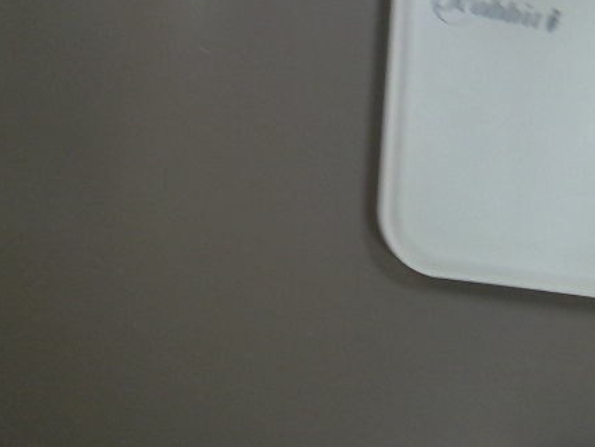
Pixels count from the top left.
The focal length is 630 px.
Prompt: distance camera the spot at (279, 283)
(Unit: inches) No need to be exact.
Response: 14

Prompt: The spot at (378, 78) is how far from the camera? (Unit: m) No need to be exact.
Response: 0.39

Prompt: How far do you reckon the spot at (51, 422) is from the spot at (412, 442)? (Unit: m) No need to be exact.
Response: 0.20

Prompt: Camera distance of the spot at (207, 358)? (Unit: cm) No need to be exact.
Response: 35

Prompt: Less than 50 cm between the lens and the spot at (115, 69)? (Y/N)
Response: Y

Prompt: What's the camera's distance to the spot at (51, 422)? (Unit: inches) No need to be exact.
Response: 13

